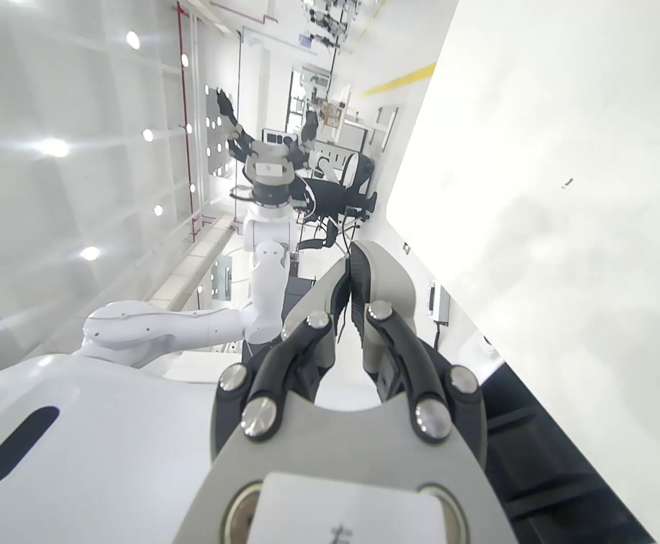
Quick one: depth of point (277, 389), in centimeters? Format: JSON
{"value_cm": 6.3}
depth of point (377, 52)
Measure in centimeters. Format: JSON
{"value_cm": 344.6}
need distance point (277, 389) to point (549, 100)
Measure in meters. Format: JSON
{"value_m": 0.414}
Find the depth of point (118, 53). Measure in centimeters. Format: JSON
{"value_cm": 399.8}
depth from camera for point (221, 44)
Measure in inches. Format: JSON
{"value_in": 214.0}
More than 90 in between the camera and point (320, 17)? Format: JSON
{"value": true}
